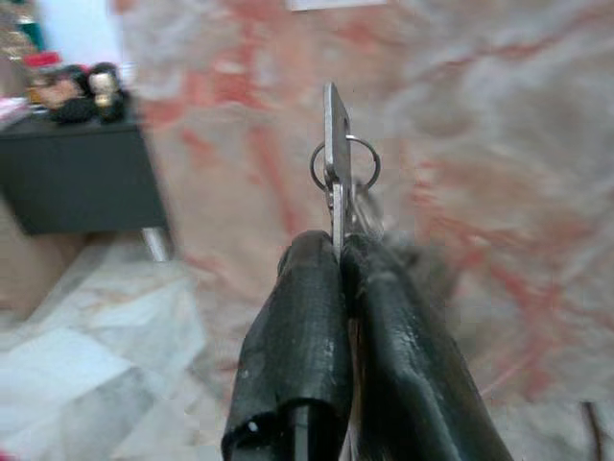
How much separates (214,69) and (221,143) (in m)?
0.073

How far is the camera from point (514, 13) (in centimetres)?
34.3

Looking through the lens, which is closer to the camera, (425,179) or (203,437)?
(425,179)

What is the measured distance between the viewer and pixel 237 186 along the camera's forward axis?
429 millimetres

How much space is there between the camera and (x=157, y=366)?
3.493ft

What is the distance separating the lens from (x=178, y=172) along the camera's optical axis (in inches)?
16.50

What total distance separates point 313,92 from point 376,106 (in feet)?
0.215

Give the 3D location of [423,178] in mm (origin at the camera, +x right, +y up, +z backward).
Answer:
(133, 56, -426)

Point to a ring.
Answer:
(378,164)

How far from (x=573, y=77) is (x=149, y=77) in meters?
0.414

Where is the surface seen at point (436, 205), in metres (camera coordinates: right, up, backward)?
(0.154, 0.027, -0.444)

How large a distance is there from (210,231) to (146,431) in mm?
708

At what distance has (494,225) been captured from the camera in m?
0.459

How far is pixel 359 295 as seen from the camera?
0.070 m

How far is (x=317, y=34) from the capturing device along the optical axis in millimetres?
350

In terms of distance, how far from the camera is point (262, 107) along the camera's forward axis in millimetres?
384

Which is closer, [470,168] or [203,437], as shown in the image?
[470,168]

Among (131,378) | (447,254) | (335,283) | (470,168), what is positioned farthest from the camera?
(131,378)
